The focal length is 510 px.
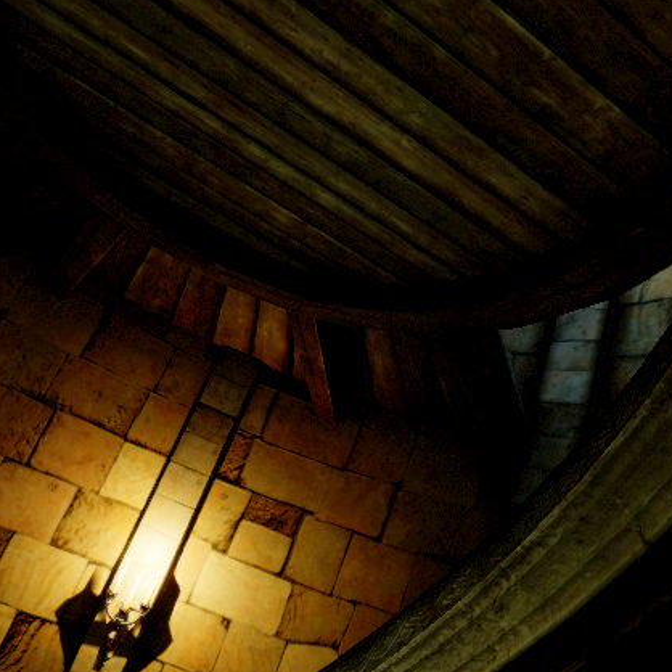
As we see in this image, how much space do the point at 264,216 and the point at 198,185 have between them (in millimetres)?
433

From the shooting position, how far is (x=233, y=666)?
4.74 m

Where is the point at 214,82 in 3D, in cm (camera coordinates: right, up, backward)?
(-57, 115, -252)

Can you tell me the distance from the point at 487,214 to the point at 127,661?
5079 millimetres

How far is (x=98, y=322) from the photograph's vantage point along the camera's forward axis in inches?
223

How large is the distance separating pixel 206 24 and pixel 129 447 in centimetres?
439

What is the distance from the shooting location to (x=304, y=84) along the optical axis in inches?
93.2

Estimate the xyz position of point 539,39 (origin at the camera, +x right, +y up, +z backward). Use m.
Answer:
(0.67, 0.97, -1.92)

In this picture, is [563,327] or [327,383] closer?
[327,383]

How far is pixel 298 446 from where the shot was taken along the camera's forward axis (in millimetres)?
5833

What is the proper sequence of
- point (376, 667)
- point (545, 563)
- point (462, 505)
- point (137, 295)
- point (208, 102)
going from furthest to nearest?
point (137, 295) > point (462, 505) > point (208, 102) > point (376, 667) > point (545, 563)

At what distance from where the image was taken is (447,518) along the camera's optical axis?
5140 millimetres

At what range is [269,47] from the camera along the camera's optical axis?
2.28 m

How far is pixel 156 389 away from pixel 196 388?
1.49ft

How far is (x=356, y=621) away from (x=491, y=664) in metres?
3.16

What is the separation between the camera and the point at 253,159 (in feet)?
9.40

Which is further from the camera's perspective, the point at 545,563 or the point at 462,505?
the point at 462,505

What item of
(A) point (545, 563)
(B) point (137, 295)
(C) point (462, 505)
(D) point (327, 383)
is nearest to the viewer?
(A) point (545, 563)

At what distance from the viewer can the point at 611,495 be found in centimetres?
193

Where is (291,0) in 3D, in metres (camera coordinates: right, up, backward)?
(-0.17, 1.22, -2.09)

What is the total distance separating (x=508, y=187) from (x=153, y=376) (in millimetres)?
4535

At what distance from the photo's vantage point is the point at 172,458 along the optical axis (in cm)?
541

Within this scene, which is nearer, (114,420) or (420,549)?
(420,549)
